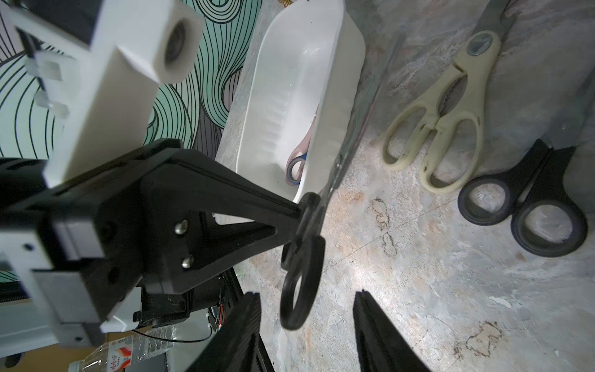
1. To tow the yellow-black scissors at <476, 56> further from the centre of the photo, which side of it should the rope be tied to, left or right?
Right
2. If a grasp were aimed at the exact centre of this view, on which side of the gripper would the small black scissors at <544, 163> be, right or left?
Right
